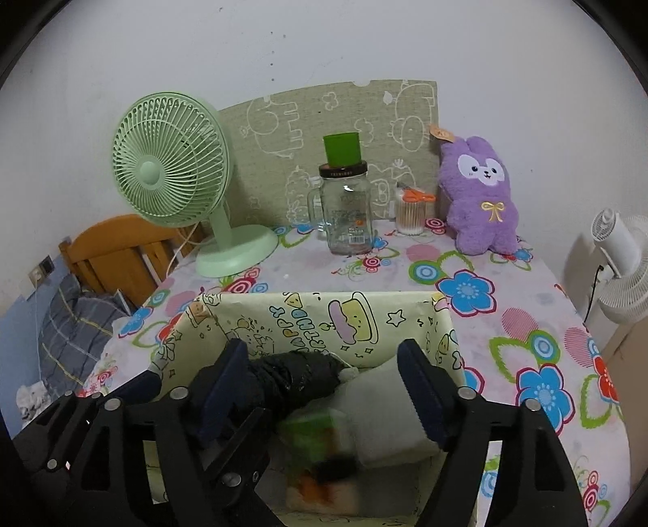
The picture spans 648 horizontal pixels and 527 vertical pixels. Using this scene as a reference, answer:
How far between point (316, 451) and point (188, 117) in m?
0.359

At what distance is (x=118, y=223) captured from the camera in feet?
1.844

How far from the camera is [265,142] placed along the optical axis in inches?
17.19

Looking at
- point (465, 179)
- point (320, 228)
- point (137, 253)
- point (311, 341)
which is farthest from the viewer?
point (137, 253)

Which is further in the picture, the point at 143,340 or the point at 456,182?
the point at 456,182

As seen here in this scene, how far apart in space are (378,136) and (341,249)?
0.230 meters

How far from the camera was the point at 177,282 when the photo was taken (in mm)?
418

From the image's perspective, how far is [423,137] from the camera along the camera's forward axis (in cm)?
38.5

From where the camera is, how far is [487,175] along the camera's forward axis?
1.025 feet

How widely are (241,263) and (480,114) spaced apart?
53.1 centimetres

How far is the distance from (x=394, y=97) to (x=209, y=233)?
0.516 meters

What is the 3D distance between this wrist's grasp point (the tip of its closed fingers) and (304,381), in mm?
46

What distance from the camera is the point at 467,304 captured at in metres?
0.266

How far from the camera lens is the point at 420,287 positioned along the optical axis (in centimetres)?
30.7

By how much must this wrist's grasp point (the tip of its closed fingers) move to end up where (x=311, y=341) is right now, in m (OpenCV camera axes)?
(-0.009, 0.013, 0.063)

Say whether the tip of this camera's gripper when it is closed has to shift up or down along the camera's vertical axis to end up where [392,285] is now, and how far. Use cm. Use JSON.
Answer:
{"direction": "up", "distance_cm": 2.6}

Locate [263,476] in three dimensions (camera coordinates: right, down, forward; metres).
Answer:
(-0.046, 0.154, 0.145)

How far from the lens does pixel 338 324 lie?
177 mm

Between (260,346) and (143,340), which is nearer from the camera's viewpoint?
(260,346)

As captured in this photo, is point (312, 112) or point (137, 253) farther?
point (137, 253)

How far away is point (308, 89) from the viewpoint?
1.193 ft

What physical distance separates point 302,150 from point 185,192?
25.1 centimetres

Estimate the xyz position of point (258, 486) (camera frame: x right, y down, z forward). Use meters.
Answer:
(-0.049, 0.162, 0.138)

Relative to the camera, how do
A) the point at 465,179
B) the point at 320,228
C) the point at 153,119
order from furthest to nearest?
the point at 320,228 > the point at 465,179 > the point at 153,119

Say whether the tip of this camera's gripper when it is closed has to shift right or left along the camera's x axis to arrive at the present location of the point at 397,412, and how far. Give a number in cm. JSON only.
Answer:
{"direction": "right", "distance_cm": 4.2}

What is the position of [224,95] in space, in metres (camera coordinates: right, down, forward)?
(-0.196, -0.368, 0.377)

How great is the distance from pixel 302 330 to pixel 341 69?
0.440 meters
